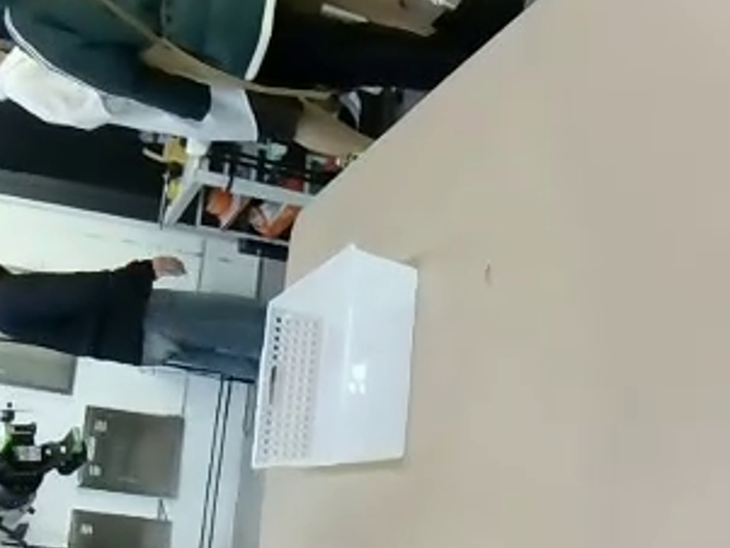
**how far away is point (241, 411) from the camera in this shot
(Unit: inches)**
170.8

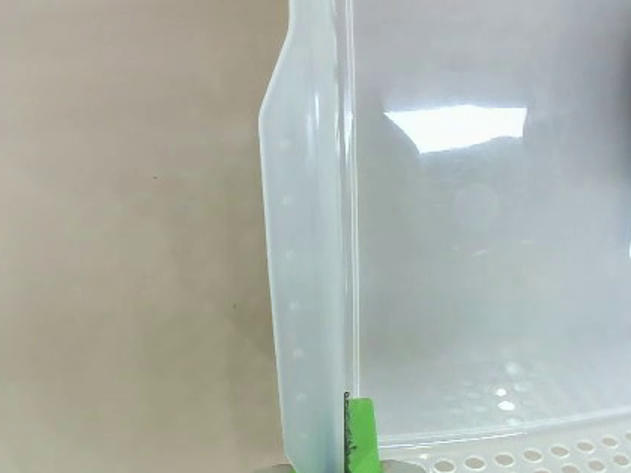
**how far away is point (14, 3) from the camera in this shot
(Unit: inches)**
6.2

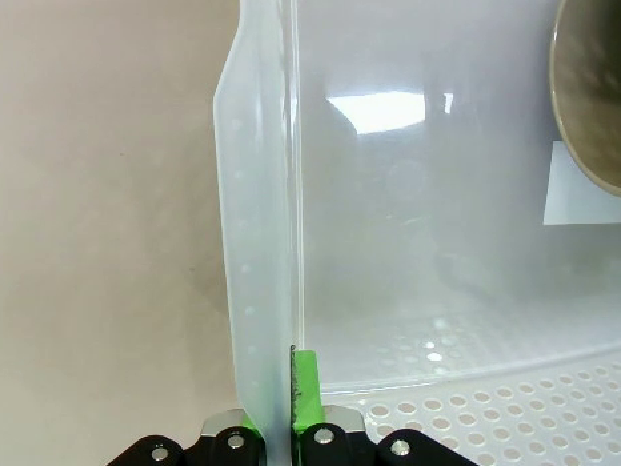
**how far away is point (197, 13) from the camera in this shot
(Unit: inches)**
6.1

